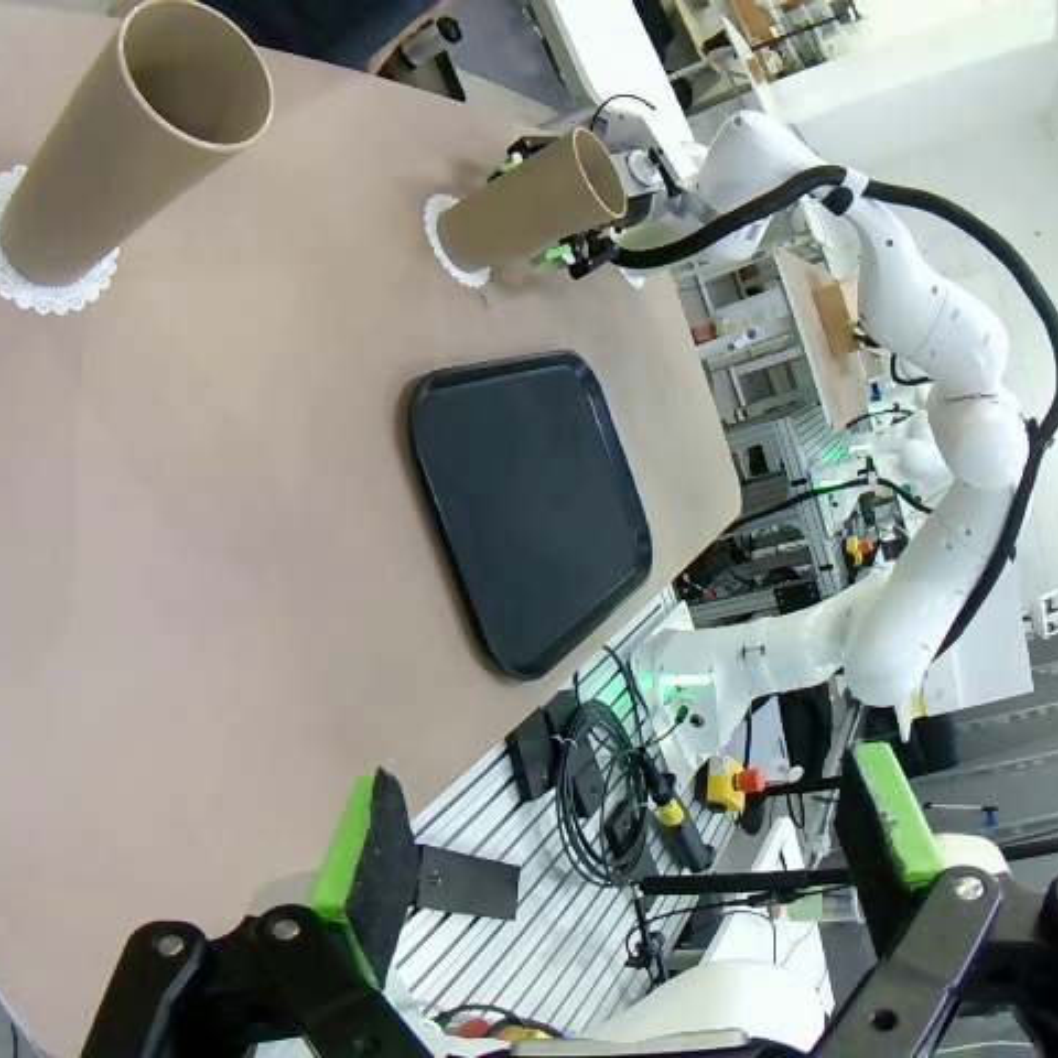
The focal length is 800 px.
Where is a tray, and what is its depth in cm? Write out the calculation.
Position in the image: (530, 510)
Opposite edges: (485, 365), (582, 639)
Size in the image = √((582 − 485)² + (639 − 365)²) = 291 px
Real size ≈ 26.7 cm
Depth = focal length × real size / size in the image = 800 × 26.7 / 291 = 73.4 cm
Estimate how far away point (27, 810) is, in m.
0.299
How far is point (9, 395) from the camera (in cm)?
33.3
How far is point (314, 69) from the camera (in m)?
0.583
